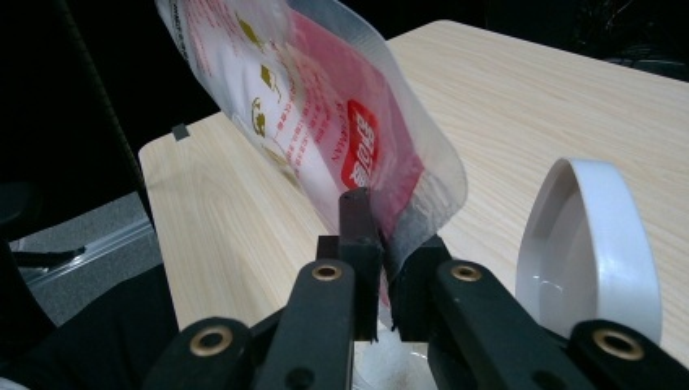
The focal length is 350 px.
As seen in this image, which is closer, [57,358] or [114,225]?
[57,358]

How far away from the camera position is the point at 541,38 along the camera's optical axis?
1373mm

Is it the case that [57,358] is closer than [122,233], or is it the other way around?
[57,358]

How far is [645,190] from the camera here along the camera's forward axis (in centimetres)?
30.8

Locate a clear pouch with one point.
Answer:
(325, 114)

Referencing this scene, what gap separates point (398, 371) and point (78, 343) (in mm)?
341

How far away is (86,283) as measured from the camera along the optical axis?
3.724 ft

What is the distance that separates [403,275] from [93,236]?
59.67 inches

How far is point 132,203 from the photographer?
54.11 inches

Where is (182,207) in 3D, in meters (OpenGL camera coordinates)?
(-0.185, -0.015, -0.404)

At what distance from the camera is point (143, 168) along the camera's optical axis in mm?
479

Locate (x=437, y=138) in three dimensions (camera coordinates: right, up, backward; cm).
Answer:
(2.0, 1.2, -7.6)

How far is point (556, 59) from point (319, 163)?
1.609ft

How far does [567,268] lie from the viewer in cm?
13.7

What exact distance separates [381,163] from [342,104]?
2.9 centimetres

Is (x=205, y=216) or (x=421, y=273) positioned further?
(x=205, y=216)

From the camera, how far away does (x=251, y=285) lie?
31.1cm

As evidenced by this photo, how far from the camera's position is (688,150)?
0.335 meters
